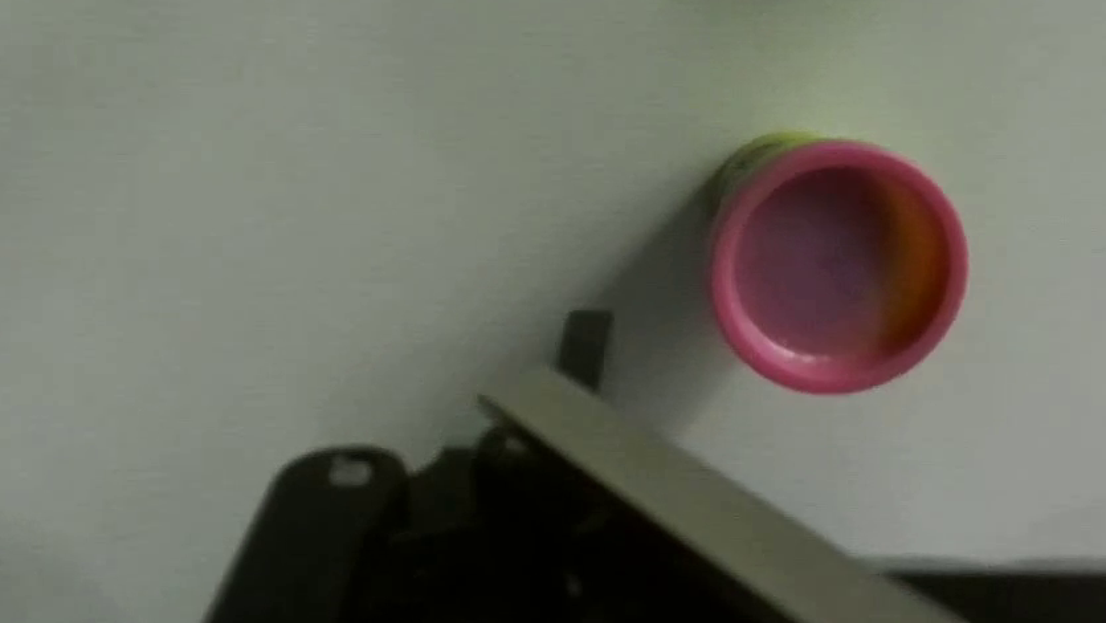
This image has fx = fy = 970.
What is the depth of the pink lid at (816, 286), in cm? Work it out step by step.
Real size ≈ 4.8 cm
Opposite edges: (745, 359), (926, 177)
Apparent size = √((926 - 745)² + (359 - 177)²) = 257 px
Distance from the camera = focal length × real size / apparent size = 970 × 4.8 / 257 = 18.1 cm
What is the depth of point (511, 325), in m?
0.23
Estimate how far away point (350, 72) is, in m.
0.22
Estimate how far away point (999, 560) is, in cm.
26.2
